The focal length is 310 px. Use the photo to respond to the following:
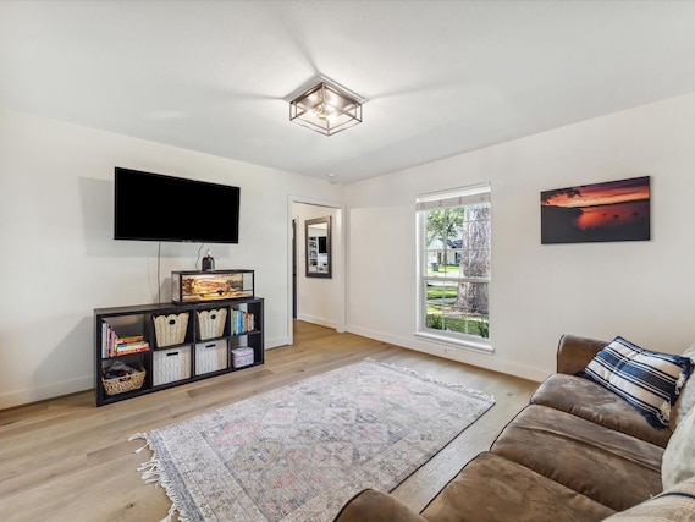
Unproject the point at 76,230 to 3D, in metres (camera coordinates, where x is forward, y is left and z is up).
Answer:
(2.98, 2.50, 0.28)

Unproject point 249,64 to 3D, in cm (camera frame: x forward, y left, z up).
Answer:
(197, 61, 123)

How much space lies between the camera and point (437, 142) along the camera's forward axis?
10.5 ft

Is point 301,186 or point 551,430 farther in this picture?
point 301,186

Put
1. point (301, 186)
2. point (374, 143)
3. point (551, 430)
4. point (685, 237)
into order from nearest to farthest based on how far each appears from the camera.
point (551, 430) → point (685, 237) → point (374, 143) → point (301, 186)

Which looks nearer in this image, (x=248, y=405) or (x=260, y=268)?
(x=248, y=405)

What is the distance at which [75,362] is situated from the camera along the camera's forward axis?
298 cm

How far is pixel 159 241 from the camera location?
328 cm

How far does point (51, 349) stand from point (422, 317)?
3.86m

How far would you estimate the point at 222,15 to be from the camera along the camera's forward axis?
159cm

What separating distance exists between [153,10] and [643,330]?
12.9 feet

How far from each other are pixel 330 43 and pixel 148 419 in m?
2.90

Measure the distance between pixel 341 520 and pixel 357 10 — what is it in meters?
2.02

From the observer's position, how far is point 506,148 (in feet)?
10.5

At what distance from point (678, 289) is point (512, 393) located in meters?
1.52

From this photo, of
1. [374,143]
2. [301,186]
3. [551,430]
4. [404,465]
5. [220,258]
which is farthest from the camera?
[301,186]

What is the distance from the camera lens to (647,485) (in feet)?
3.41

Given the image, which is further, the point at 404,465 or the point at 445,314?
the point at 445,314

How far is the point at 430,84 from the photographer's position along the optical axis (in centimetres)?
215

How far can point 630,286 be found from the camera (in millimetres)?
2502

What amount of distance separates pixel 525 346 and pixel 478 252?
44.4 inches

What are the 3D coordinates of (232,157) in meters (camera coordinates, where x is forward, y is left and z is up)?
(3.83, 1.39, 1.26)

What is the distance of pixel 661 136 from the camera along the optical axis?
2343 mm
